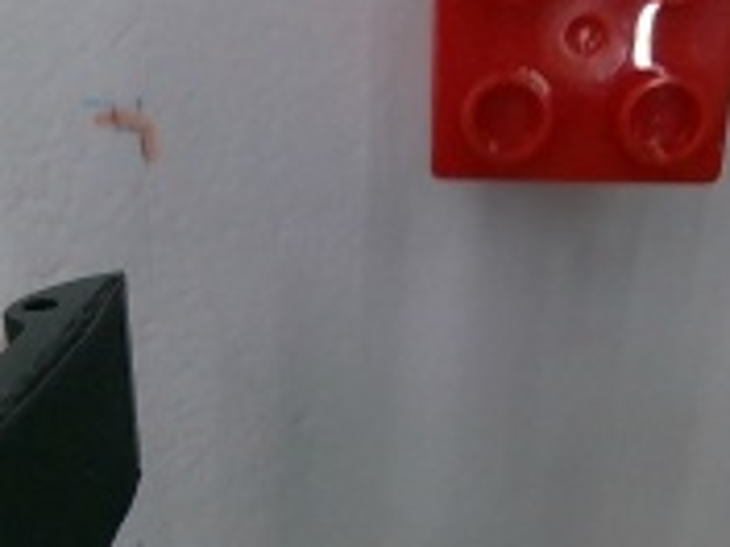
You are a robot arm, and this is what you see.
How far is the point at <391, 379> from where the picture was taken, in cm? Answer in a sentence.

Seen from the camera, the point at <391, 379> lies at a depth of 15.2 cm.

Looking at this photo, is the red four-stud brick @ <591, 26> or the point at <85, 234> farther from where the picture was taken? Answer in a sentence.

Given the red four-stud brick @ <591, 26> and the point at <85, 234>, the farther one from the lens is the point at <85, 234>.

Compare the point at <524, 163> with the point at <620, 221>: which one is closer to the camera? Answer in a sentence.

Between the point at <620, 221> and the point at <524, 163>, the nearer to the camera turns out to be the point at <524, 163>.

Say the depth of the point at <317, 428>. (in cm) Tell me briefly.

The point at <317, 428> is at a depth of 15.6 cm.

